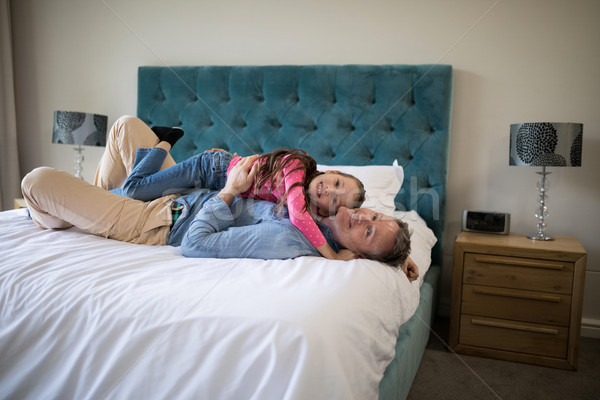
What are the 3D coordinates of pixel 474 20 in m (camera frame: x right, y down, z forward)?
(0.98, -1.01, 2.42)

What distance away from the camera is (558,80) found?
2322mm

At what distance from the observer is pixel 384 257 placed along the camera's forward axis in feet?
4.54

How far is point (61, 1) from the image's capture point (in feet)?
10.6

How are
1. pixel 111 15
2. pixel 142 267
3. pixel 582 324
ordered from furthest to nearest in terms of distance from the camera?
pixel 111 15
pixel 582 324
pixel 142 267

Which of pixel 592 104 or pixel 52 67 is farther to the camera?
pixel 52 67

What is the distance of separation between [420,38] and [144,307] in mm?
2229

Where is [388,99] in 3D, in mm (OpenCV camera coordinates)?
(509, -578, 2479)

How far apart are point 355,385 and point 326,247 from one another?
23.9 inches

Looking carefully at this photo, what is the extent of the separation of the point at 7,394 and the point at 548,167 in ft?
8.28

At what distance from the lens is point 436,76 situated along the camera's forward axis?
2.39 metres

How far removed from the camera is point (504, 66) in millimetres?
2400

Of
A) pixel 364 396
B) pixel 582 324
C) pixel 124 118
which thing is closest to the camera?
pixel 364 396

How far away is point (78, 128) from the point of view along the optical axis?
283 cm

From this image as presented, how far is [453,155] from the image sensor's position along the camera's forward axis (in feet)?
8.27

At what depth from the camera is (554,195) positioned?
7.80 ft

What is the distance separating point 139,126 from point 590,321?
8.45ft

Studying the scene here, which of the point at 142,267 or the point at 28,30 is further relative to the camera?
the point at 28,30

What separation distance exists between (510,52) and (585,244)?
113cm

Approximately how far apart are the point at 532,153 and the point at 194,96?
6.62 feet

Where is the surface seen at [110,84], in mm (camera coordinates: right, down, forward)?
(-1395, -851, 3172)

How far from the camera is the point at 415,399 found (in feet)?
5.30
